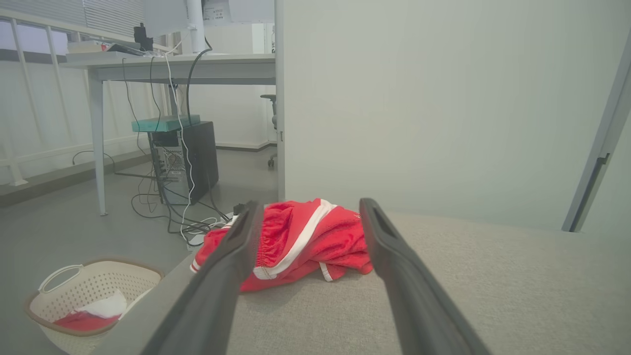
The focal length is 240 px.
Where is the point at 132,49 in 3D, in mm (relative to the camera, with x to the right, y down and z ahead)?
(-764, -576, 988)

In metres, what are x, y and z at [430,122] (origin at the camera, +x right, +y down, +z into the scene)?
(0.354, -0.199, 0.741)

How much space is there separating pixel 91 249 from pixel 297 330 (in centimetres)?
120.4

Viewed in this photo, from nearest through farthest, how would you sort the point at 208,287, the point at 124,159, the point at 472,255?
the point at 208,287 → the point at 472,255 → the point at 124,159

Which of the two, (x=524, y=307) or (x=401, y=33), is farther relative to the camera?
(x=401, y=33)

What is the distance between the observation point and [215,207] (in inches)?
57.44

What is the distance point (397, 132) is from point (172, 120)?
1.046m

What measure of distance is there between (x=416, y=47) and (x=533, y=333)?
71.0 cm

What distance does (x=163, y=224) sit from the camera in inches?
47.95

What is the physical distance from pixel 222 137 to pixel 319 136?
245.3 cm

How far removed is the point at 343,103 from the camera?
77.5 cm

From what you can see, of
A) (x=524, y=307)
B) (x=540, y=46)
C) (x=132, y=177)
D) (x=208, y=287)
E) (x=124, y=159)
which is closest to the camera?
(x=208, y=287)

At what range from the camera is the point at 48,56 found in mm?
1515

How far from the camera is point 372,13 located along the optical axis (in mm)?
679

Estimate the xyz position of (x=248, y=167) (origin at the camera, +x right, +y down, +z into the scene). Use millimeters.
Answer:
(-626, -179, 2290)

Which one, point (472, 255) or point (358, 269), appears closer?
point (358, 269)

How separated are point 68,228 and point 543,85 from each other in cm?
199.0

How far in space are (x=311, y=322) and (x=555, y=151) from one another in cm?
87.5

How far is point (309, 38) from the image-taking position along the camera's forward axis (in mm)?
733

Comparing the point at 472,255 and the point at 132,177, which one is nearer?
the point at 472,255

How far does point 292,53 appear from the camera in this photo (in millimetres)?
757

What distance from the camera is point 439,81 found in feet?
2.300

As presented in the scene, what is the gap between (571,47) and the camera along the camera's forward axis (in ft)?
1.982
